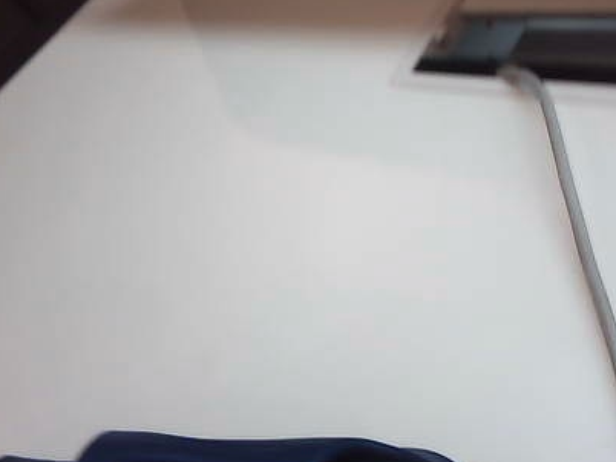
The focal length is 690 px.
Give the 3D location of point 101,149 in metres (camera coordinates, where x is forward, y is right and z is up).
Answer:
(0.640, -0.184, 0.073)

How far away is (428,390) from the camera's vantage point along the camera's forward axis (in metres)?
0.35

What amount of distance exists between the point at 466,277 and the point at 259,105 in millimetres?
266

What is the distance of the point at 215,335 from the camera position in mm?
434

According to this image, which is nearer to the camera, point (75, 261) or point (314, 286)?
point (314, 286)

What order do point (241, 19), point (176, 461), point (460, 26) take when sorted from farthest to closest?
point (241, 19) > point (460, 26) > point (176, 461)

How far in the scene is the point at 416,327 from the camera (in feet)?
1.22

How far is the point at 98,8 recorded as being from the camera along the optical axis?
2.810 ft

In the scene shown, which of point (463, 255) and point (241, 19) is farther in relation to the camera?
point (241, 19)

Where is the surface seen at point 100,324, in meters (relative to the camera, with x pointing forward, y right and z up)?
(0.490, -0.141, -0.063)

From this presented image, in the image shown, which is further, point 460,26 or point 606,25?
point 460,26

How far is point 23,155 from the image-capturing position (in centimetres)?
69.6

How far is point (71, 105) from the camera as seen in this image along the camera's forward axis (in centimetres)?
72.4

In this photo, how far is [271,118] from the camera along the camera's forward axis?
1.810 ft

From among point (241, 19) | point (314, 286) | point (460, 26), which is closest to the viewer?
point (314, 286)

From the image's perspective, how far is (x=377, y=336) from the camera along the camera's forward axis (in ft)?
1.25

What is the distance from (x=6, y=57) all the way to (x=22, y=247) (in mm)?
2639

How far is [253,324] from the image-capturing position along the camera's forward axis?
426 millimetres

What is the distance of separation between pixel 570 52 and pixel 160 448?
350 millimetres

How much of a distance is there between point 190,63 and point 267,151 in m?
0.19

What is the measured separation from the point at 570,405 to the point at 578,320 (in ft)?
0.14

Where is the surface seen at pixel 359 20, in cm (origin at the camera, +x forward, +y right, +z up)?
(58.4, 4.3, 17.8)

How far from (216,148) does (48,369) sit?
0.20 metres
